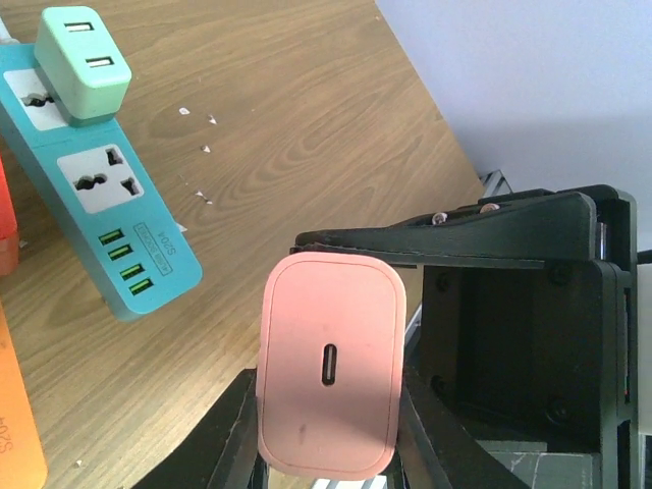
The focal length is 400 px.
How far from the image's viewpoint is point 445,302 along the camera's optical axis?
0.153 metres

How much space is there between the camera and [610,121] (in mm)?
493

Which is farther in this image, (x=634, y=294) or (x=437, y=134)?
(x=437, y=134)

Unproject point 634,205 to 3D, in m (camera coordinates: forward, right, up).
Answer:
(0.125, 0.098, 0.014)

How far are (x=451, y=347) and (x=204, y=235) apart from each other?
0.640 ft

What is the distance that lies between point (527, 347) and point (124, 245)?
0.658ft

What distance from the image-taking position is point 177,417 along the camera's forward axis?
24.3 cm

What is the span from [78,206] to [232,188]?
11.8 cm

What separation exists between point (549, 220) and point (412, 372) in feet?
0.194

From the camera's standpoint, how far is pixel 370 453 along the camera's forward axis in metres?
0.074

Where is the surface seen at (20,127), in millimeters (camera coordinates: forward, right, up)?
(200, -154, 61)

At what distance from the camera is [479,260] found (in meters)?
0.102

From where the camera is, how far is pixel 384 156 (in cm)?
44.4

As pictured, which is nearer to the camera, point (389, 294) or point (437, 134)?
point (389, 294)

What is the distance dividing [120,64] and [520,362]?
218 millimetres

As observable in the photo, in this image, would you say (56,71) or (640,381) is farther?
(56,71)

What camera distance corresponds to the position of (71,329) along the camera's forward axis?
0.219 m

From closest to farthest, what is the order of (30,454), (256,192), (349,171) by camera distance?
(30,454) → (256,192) → (349,171)

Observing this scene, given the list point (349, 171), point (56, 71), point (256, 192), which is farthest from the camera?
point (349, 171)

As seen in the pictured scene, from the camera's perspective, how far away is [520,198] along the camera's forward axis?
0.475 ft

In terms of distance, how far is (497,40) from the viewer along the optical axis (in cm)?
50.0

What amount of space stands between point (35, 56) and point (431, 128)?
438 mm

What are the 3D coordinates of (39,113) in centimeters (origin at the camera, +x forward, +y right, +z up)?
(20.7, -14.9, 7.1)
